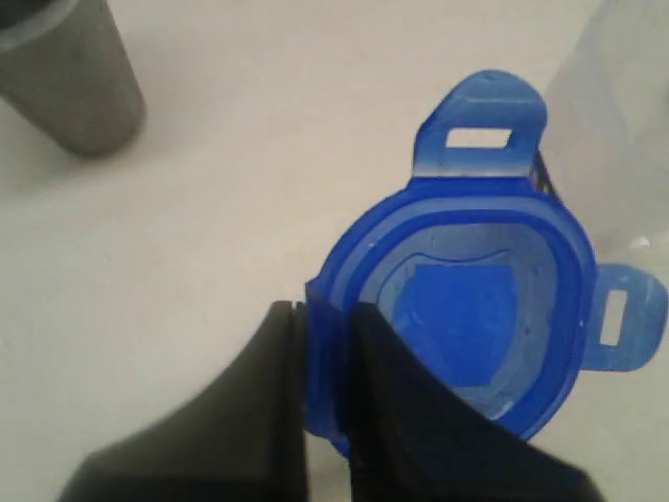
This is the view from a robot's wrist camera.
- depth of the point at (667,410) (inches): 12
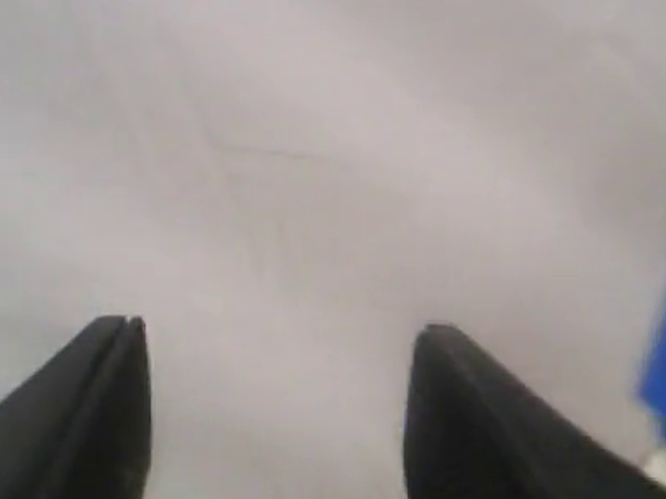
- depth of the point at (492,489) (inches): 4
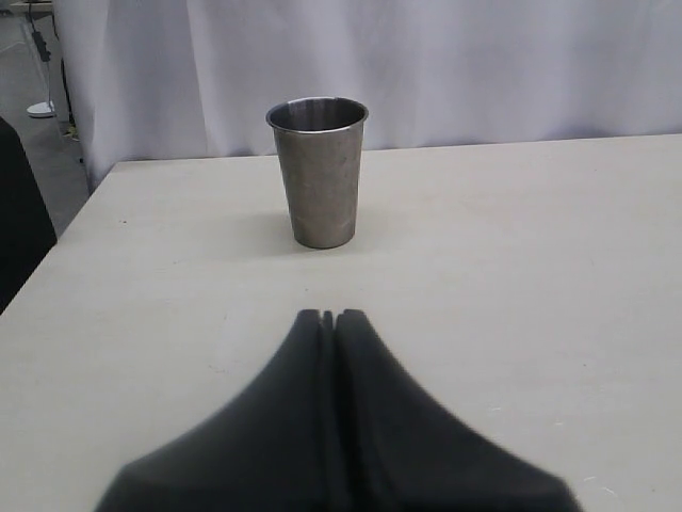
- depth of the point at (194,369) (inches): 15
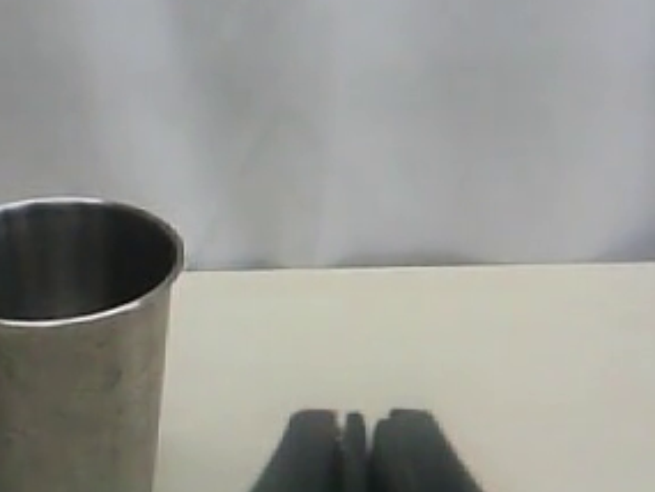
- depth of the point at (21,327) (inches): 15
